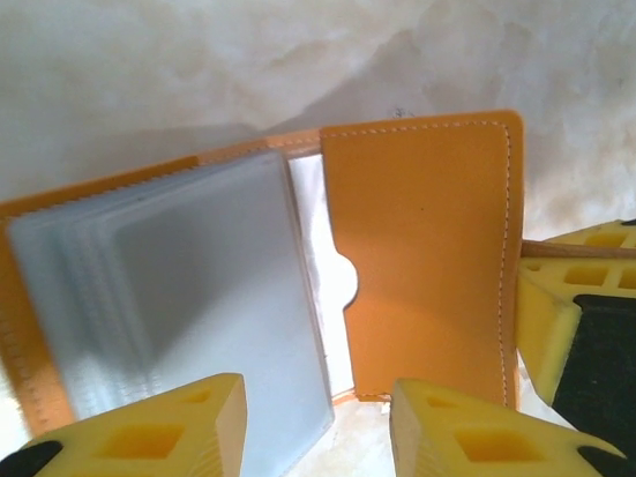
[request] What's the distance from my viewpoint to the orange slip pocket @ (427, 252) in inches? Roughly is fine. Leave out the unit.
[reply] 6
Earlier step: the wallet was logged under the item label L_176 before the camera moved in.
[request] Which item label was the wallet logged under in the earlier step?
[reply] L_176
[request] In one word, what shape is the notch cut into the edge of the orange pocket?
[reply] Semicircle
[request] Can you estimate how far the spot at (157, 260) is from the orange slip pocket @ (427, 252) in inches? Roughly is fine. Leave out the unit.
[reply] 3
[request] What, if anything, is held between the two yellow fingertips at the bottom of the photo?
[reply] Nothing is gripped between them
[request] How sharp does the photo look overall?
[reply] It looks somewhat soft and hazy rather than crisp.
